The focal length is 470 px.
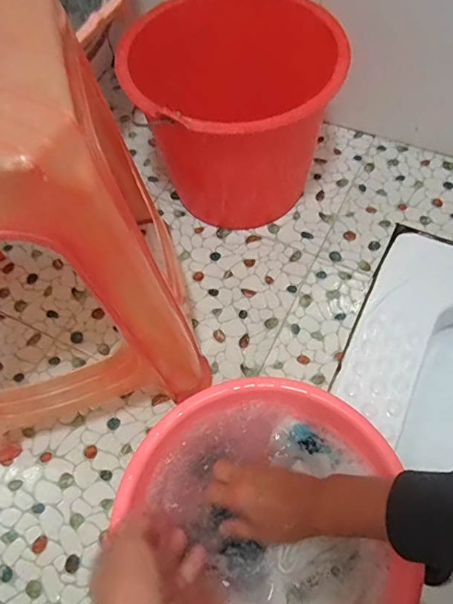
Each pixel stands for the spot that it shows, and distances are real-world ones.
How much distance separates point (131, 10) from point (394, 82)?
1.458 ft

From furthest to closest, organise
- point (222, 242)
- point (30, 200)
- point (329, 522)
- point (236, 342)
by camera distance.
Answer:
point (222, 242), point (236, 342), point (329, 522), point (30, 200)

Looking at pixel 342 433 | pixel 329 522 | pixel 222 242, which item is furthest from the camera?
pixel 222 242

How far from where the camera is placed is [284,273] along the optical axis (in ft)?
2.456

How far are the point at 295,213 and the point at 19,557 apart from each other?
0.631m

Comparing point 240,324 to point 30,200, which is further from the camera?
point 240,324

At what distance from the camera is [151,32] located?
2.356 ft

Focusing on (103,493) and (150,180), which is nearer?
(103,493)

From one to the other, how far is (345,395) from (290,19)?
1.779 feet

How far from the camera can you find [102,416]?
0.663 m

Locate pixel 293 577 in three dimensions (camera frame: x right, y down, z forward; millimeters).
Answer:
(70, 285, 490)

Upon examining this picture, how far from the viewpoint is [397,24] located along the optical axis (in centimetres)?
71.5

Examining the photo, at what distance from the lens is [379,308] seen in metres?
0.715

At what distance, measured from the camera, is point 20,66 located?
333 millimetres

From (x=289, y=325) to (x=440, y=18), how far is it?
1.672ft

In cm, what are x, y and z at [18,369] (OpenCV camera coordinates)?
(-30.6, 9.9, 70.3)

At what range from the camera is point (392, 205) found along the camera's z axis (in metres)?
0.795

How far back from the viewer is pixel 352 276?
73.7cm

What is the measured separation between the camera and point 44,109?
31.1 centimetres

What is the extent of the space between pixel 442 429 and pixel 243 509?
1.419ft

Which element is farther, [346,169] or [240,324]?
[346,169]

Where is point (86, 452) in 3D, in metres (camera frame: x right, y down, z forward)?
(-0.187, 0.202, 0.639)

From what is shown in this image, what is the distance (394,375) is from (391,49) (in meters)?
0.521
